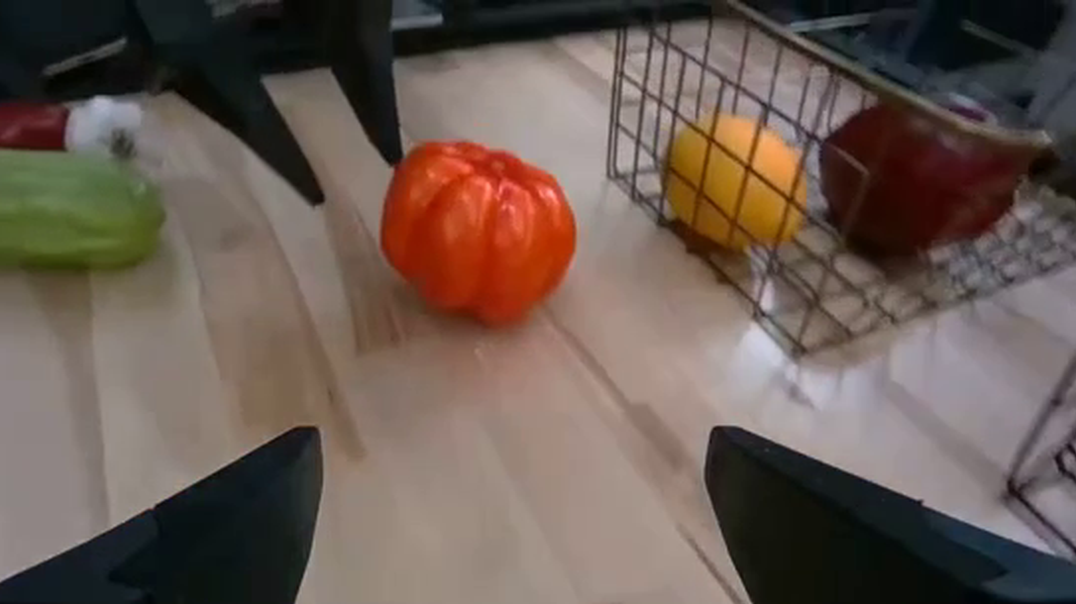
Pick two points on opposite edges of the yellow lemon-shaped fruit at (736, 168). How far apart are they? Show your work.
True span ~ 6.3 cm
Edges: (736, 115), (736, 248)
Span in pixels = 248 - 115 = 133 px
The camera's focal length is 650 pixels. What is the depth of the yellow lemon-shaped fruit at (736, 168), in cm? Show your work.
Distance from the camera = focal length * true span / span in pixels = 650 * 6.3 / 133 = 30.8 cm
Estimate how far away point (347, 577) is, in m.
0.202
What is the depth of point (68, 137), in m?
0.309
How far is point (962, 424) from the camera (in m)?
0.260
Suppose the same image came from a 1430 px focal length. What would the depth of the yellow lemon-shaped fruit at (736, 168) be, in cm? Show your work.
Distance from the camera = focal length * true span / span in pixels = 1430 * 6.3 / 133 = 67.7 cm
